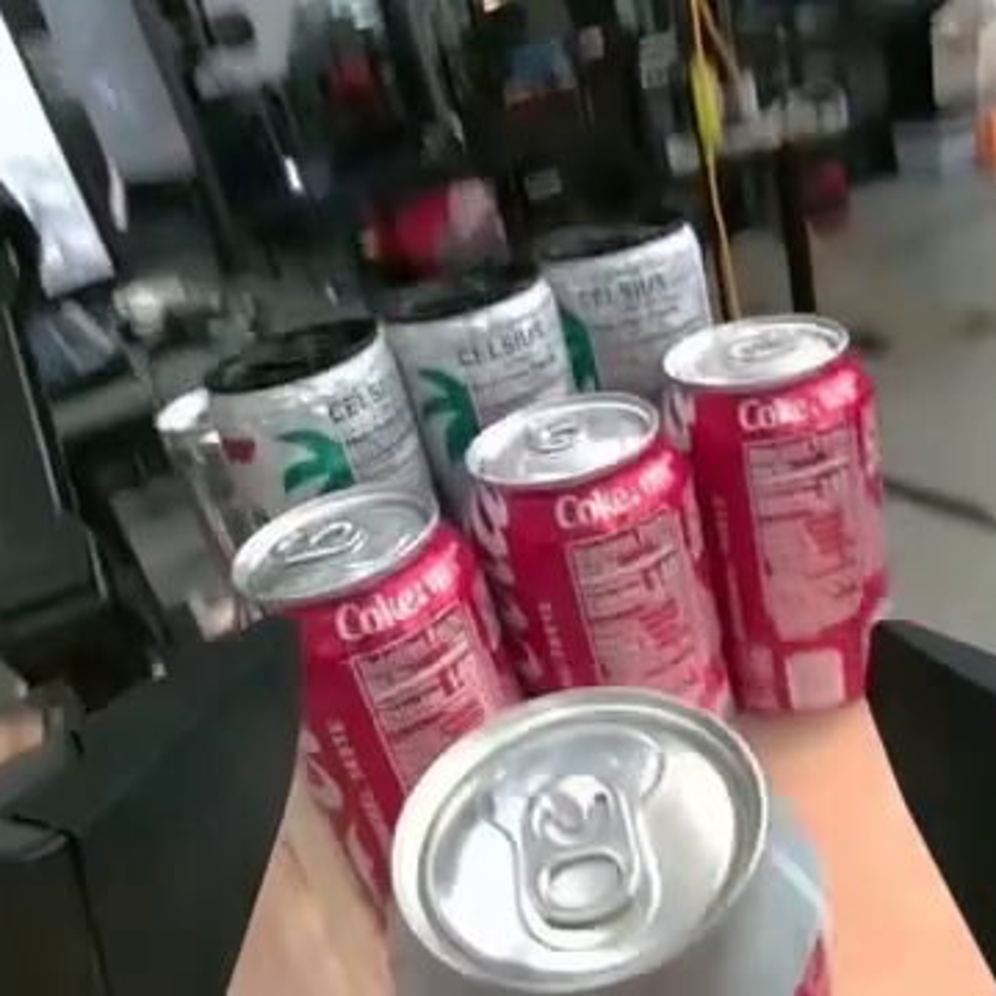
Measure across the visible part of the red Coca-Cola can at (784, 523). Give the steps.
Actual span ~ 12.4 cm
Edges: (759, 319), (808, 709)
Span in the image = sqrt((808 - 759)**2 + (709 - 319)**2) = 393 px
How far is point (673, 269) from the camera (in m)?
0.284
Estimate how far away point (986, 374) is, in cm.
255.7
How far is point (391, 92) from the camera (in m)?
2.652
